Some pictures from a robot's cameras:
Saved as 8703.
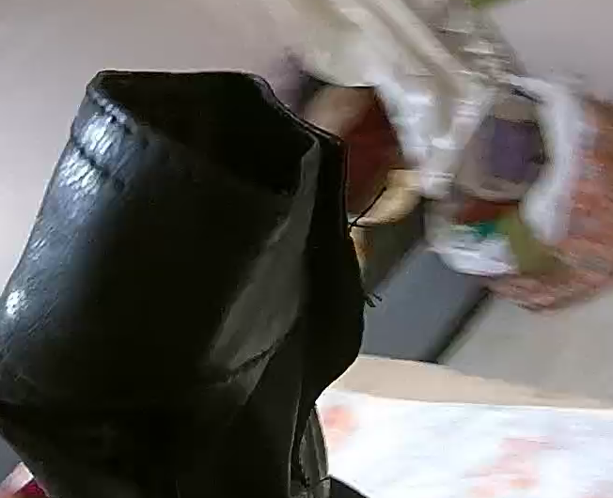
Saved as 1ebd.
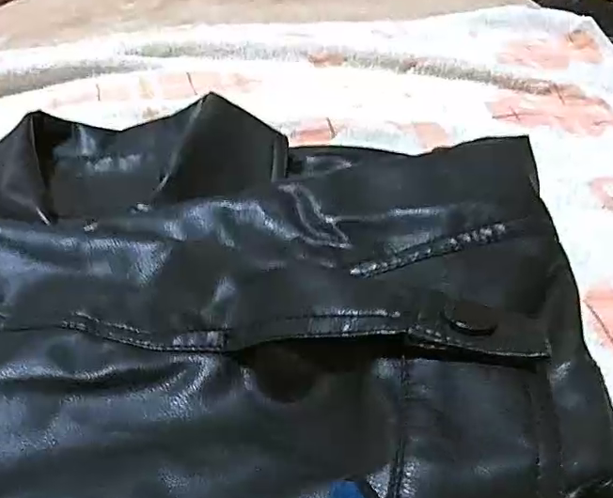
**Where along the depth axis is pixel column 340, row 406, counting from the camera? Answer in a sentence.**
From where the picture was taken, pixel column 340, row 406 is about 0.153 metres away.

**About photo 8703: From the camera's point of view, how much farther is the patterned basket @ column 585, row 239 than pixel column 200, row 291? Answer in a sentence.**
The depth of the patterned basket @ column 585, row 239 exceeds that of pixel column 200, row 291 by 1.093 metres.

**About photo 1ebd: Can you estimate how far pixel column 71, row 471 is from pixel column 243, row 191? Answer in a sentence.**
The Euclidean distance from pixel column 243, row 191 to pixel column 71, row 471 measures 0.146 metres.

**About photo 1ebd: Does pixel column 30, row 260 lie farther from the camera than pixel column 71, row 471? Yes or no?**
Yes

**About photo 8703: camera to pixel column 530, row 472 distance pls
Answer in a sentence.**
Looking through the camera, pixel column 530, row 472 is about 0.346 metres away.

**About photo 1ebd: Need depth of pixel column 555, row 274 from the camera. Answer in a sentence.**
Pixel column 555, row 274 has a depth from the camera of 0.214 metres.

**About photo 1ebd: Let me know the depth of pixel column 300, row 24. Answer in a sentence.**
The estimated depth of pixel column 300, row 24 from the camera is 0.599 metres.

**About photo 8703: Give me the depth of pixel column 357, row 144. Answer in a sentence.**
Looking through the camera, pixel column 357, row 144 is about 1.688 metres away.

